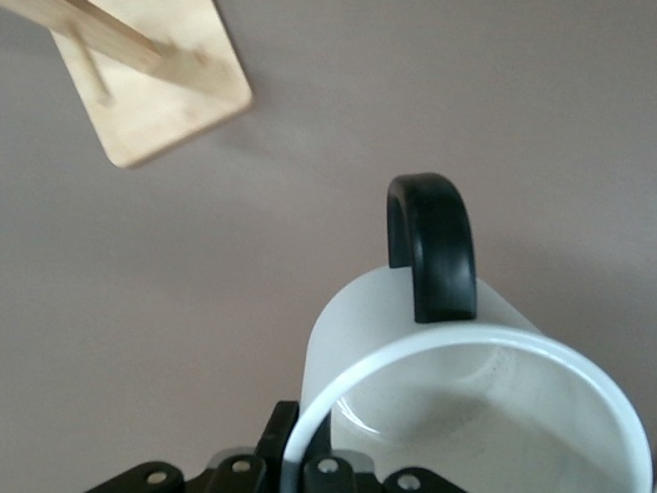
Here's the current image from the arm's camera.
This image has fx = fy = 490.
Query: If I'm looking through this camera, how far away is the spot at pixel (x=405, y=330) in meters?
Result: 0.119 meters
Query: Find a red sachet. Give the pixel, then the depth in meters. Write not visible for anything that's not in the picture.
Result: not visible
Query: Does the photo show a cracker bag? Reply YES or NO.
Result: NO
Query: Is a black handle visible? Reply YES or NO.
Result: YES
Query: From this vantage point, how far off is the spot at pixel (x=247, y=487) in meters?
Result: 0.106 meters
